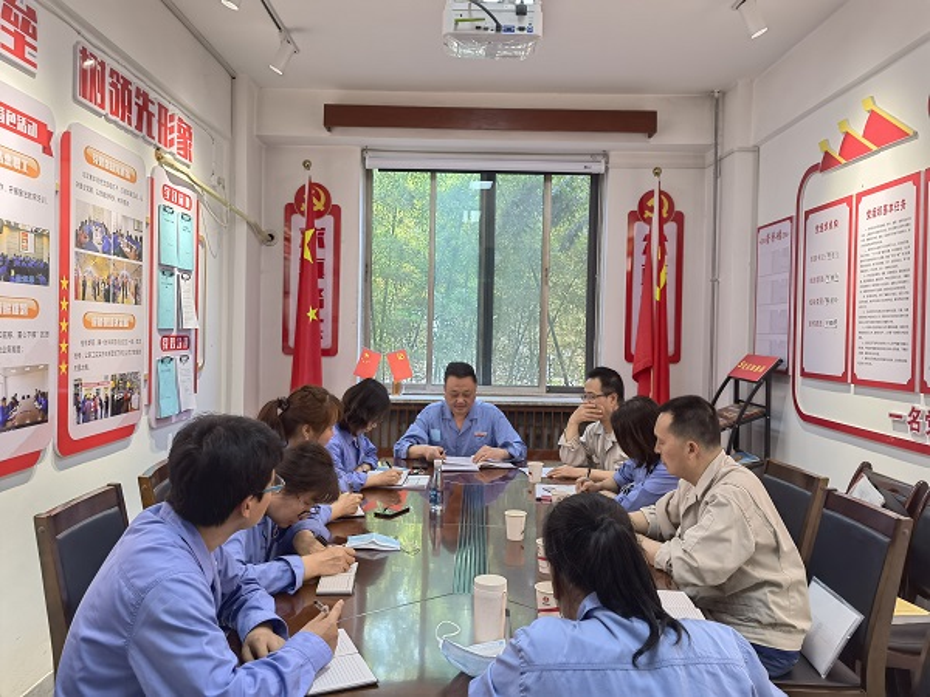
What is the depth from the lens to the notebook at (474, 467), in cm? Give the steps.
Edge pixels: (441, 466), (516, 466)
Real size parallel to the image plane ≈ 36.8 cm
Size in the image = 516 - 441 = 75 px
Focal length ≈ 720 px
Distance = focal length · real size / size in the image = 720 · 36.8 / 75 = 353.3 cm
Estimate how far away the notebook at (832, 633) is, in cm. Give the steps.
Edge pixels: (840, 596), (803, 655)
Real size parallel to the image plane ≈ 21.3 cm
Size in the image = √((840 - 803)² + (655 - 596)²) = 70 px
Distance = focal length · real size / size in the image = 720 · 21.3 / 70 = 219.1 cm
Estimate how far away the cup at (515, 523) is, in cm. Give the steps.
Edge pixels: (515, 509), (515, 541)
Real size parallel to the image plane ≈ 10.7 cm
Size in the image = 541 - 509 = 32 px
Distance = focal length · real size / size in the image = 720 · 10.7 / 32 = 240.7 cm
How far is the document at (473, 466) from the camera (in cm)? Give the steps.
Edge pixels: (441, 464), (514, 465)
Real size parallel to the image plane ≈ 35.5 cm
Size in the image = √((514 - 441)² + (465 - 464)²) = 73 px
Distance = focal length · real size / size in the image = 720 · 35.5 / 73 = 350.1 cm
